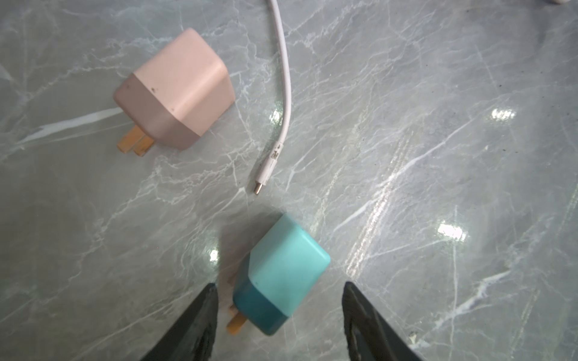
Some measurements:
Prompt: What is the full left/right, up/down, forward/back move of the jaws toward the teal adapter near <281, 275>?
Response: left: 0.0in, then up: 0.4in, then forward: 0.0in

